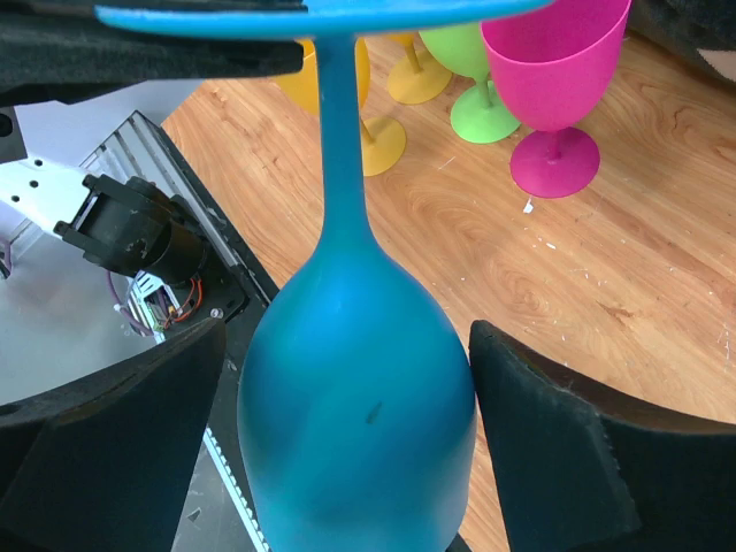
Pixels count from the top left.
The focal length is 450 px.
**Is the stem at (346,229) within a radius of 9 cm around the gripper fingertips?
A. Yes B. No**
A.

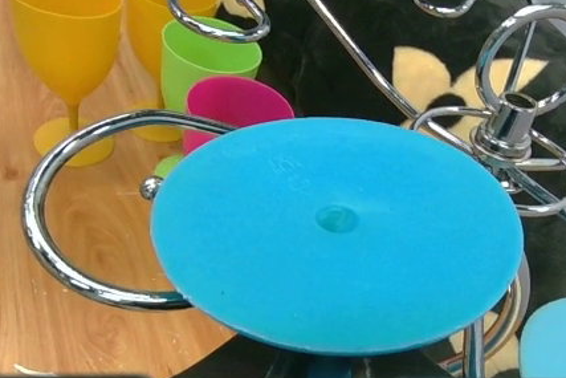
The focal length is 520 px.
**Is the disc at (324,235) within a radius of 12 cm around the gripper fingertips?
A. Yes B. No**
A.

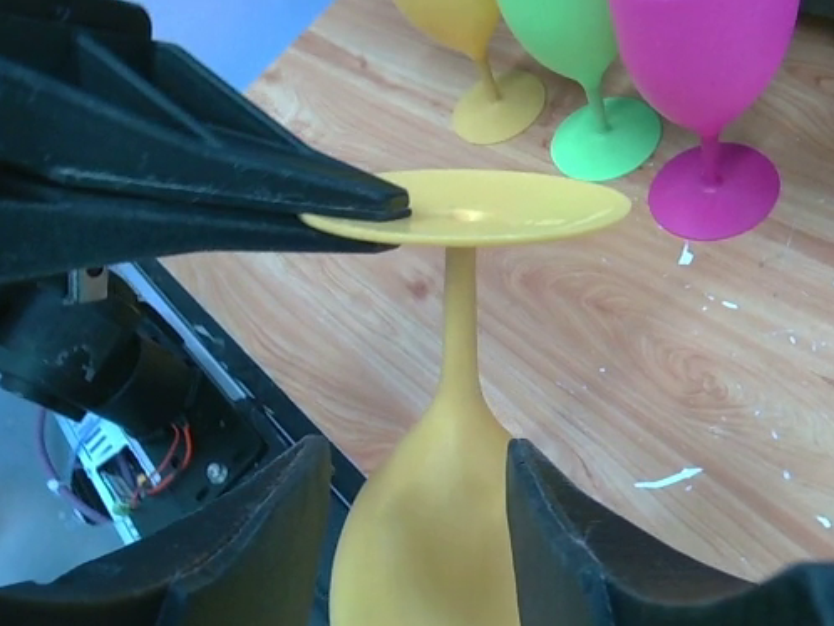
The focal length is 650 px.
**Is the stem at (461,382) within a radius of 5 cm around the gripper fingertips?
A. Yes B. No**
A.

